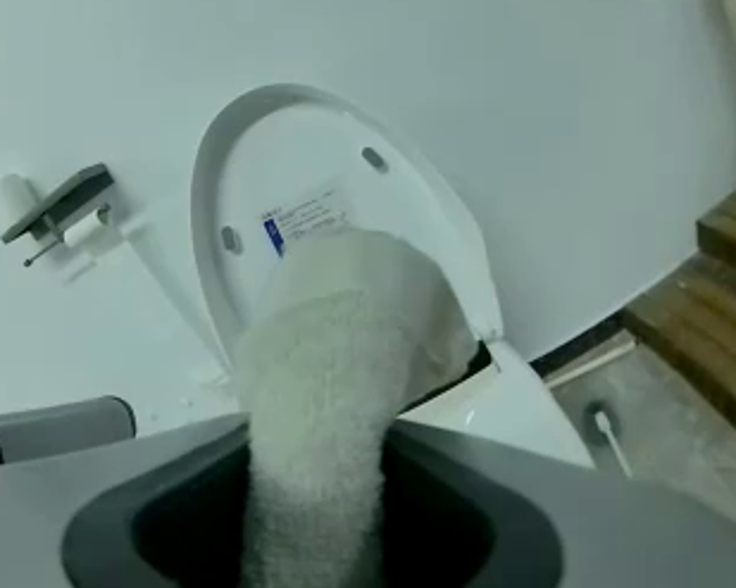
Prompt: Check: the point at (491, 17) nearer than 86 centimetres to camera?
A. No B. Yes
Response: B. Yes

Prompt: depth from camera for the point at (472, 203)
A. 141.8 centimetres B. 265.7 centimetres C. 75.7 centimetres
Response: C. 75.7 centimetres

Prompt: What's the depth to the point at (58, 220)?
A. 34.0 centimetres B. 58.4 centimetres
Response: B. 58.4 centimetres

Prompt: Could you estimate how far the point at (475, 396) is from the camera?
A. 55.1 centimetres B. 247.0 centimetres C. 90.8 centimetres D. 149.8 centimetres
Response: A. 55.1 centimetres

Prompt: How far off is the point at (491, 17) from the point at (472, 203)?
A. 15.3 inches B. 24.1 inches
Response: A. 15.3 inches

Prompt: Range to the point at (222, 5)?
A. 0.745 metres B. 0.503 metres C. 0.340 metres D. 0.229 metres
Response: B. 0.503 metres

